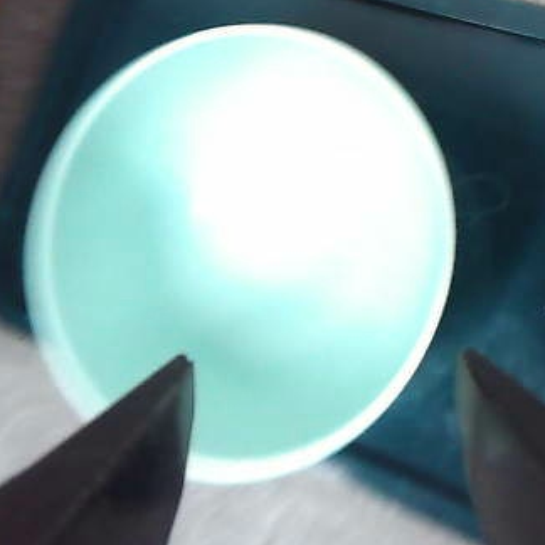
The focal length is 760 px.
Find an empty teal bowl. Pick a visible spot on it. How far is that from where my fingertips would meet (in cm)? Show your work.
Where the fingertips would meet: pixel (327, 378), depth ≈ 12.3 cm
Empty teal bowl: pixel (243, 239), depth ≈ 25.7 cm
Forward = object depth - fingertip depth = 25.7 - 12.3 = 13.4 cm
Right of the fingertips ≈ -2.8 cm
Down from the fingertips ≈ -1.5 cm
Straight-line distance = √(forward² + right² + down²) = √(13.4² + (-2.8)² + (-1.5)²) = 13.8 cm
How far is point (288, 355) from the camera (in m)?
0.24
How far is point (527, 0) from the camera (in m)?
0.25
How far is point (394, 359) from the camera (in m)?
0.20
